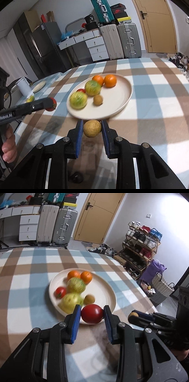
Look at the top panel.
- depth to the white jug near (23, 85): 84.1 centimetres
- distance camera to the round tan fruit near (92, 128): 10.6 centimetres
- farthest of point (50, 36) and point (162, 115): point (50, 36)
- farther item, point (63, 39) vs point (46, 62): point (46, 62)
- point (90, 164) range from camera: 13.1 centimetres
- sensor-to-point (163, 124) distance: 14.3 centimetres
